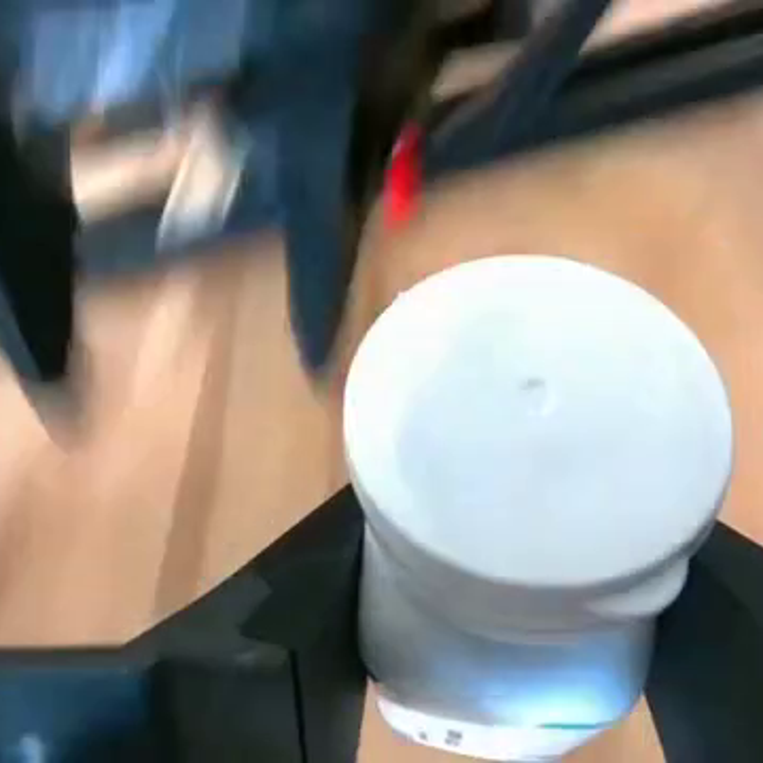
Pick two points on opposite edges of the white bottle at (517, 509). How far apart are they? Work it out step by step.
True span ≈ 3.5 cm
Edge pixels: (363, 509), (717, 509)
Apparent span = 717 - 363 = 354 px
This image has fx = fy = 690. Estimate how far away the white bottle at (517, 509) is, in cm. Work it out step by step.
Depth = focal length · true span / apparent span = 690 · 3.5 / 354 = 6.8 cm
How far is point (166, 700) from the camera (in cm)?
3.9
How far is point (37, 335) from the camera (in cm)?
16.0
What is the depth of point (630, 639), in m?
0.078
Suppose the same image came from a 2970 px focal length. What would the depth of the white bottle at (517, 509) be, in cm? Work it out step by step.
Depth = focal length · true span / apparent span = 2970 · 3.5 / 354 = 29.4 cm
